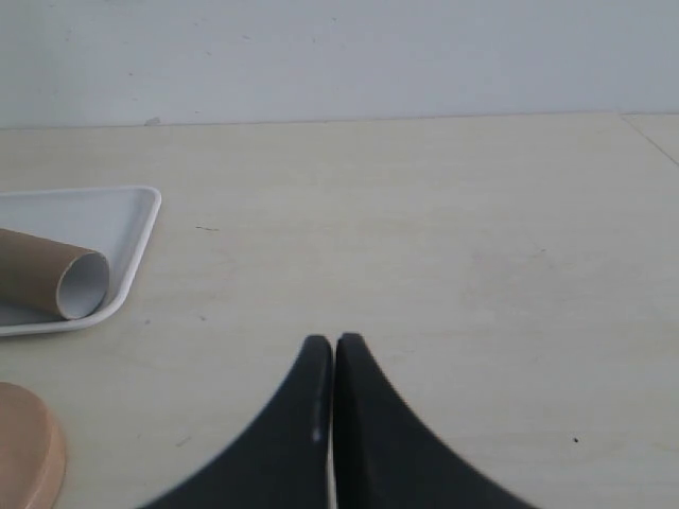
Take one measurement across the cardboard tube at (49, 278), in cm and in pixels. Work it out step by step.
True size ≈ 5.0 cm
Edge pixels: (42, 312), (58, 242)
Size in the image = √((58 − 42)² + (312 − 242)²) = 72 px
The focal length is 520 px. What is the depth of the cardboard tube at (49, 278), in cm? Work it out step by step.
Depth = focal length × true size ÷ size in the image = 520 × 5.0 ÷ 72 = 36.1 cm
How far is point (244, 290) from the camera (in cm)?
40.6
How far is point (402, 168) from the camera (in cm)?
56.3
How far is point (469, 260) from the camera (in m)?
0.428
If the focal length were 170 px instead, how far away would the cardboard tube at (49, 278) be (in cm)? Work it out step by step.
Depth = focal length × true size ÷ size in the image = 170 × 5.0 ÷ 72 = 11.8 cm
